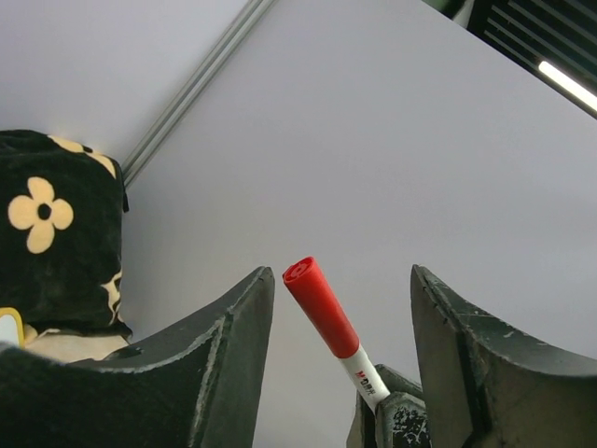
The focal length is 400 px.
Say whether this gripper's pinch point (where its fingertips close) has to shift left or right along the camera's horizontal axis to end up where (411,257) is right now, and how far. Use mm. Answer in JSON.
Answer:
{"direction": "right", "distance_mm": 208}

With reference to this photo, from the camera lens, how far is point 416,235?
77.7 centimetres

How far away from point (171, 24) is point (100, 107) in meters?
0.209

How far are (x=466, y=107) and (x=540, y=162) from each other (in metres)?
0.175

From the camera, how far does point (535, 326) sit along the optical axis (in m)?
0.708

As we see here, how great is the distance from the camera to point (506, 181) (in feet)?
2.401

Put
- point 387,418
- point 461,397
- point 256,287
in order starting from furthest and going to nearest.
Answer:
point 387,418 > point 256,287 > point 461,397

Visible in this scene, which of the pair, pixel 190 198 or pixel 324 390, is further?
pixel 190 198

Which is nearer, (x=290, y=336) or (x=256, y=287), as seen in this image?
(x=256, y=287)

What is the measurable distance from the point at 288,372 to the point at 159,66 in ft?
2.224

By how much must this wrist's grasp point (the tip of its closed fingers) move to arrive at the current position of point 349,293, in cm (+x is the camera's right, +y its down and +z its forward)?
(8.8, 12.1, 66.3)

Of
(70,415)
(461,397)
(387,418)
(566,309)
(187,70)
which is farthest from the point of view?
(187,70)

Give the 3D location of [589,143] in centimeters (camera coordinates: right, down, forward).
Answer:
(54.0, -15.1, 69.1)

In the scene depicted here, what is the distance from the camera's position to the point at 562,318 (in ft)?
2.279

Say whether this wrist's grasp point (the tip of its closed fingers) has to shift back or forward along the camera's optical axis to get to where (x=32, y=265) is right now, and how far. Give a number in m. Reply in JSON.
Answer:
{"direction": "forward", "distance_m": 0.451}

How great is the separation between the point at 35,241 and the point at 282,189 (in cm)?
43.5

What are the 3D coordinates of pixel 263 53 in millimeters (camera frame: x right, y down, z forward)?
(-74, -371, 889)

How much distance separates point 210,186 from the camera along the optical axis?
0.912 meters

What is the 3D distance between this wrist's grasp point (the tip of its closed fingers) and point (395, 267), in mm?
666

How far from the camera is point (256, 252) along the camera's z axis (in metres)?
0.874

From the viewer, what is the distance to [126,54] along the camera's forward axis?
0.774 metres

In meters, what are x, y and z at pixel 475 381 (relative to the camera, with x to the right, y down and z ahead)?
(0.034, 0.030, 0.074)

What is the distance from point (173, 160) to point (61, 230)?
346 millimetres

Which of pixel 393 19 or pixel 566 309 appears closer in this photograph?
pixel 566 309

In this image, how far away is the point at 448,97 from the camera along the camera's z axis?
76.9 centimetres

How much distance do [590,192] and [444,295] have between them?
77.0 cm

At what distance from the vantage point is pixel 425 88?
782mm
